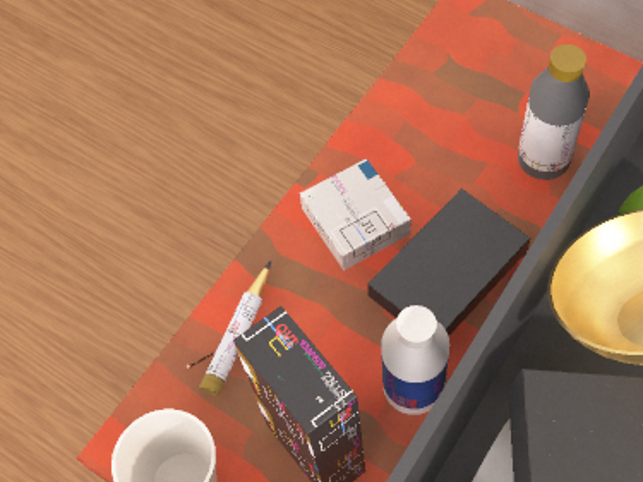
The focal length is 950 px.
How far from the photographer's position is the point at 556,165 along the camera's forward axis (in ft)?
2.946

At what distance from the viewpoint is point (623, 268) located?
30.26 inches

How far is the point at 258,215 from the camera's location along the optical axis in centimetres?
194.3

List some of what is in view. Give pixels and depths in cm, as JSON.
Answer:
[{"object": "marker", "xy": [235, 326], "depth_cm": 84.8}, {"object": "cup", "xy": [165, 463], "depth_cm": 80.8}, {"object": "box", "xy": [355, 213], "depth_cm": 88.2}]

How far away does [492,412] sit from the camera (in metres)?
0.808

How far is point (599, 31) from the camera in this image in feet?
3.540

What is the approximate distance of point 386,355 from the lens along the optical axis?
741 millimetres

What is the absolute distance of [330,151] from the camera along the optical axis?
0.952 m

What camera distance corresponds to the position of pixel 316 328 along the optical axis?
86.2 centimetres
